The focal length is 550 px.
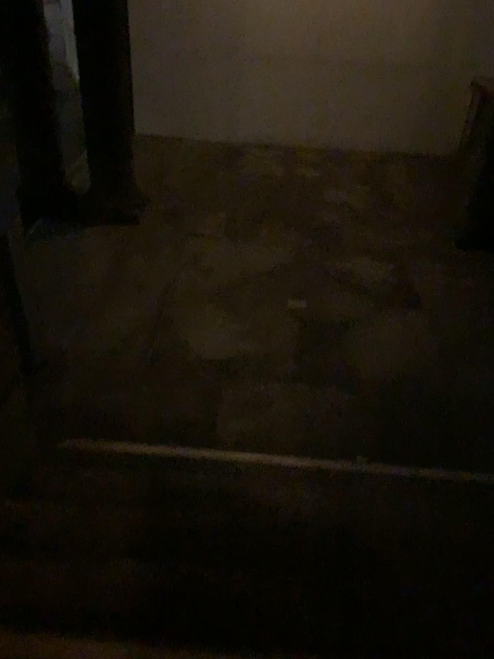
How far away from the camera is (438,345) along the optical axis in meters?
3.72

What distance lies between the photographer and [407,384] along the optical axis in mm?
3388

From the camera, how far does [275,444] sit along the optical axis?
111 inches

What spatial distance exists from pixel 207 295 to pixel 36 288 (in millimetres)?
1243

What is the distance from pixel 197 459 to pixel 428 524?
3.30ft

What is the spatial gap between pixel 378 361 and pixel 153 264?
6.51 ft

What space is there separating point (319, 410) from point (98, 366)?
1.36 m

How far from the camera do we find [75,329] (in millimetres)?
3671

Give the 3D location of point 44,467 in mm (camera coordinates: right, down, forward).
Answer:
(-867, 590, 2351)

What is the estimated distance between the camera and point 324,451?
275cm

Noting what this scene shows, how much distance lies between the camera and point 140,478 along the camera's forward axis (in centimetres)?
227

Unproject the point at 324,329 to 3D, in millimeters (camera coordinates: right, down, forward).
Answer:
(540, 2, 3822)

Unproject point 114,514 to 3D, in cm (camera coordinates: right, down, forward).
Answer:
(-48, 66, 198)

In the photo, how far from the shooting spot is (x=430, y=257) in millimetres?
4809

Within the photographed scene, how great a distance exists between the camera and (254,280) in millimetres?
4332

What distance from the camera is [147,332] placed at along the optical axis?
3.69 metres

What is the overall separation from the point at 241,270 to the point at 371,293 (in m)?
1.05

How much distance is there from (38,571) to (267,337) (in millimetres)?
2309
